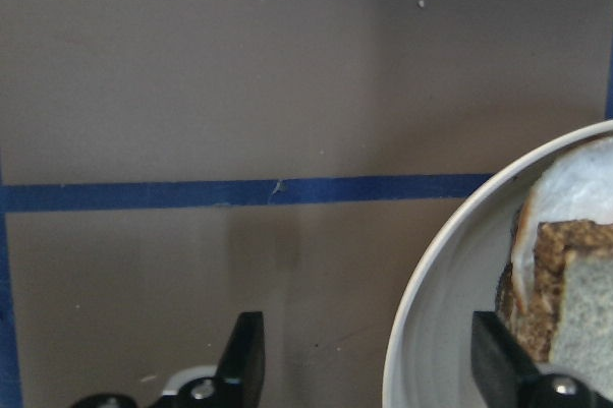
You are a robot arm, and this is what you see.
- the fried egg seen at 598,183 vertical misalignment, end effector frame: up 50mm
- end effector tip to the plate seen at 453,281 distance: 46mm
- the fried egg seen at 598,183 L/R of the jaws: right
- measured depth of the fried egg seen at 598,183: 169mm
